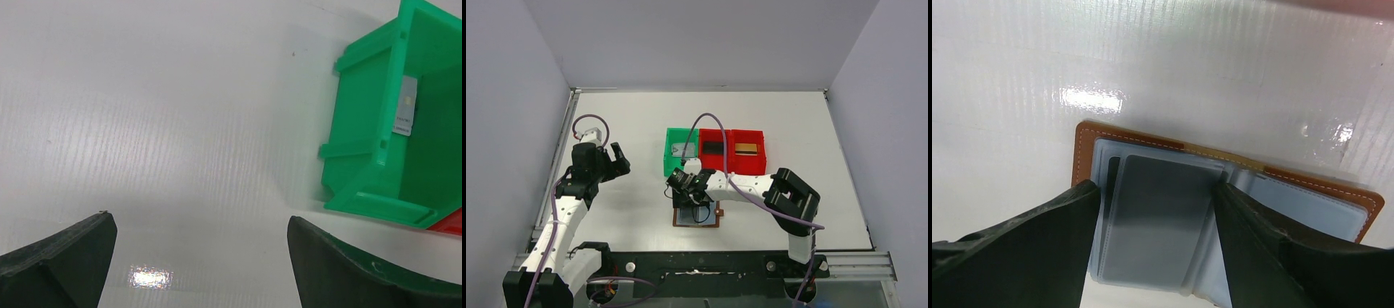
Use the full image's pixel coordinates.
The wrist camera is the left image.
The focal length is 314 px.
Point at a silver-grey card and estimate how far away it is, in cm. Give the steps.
Location: (407, 107)
Endpoints: (401, 134), (411, 76)
Size in the image = sqrt((411 - 401)**2 + (134 - 76)**2) = 59 px
Real size ~ 6.3 cm
Depth = focal length * real size / size in the image = 314 * 6.3 / 59 = 33.5 cm
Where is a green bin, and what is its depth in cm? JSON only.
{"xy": [366, 127], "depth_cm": 25.8}
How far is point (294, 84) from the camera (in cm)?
30.4
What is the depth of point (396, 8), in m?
0.337
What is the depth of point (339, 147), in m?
0.282
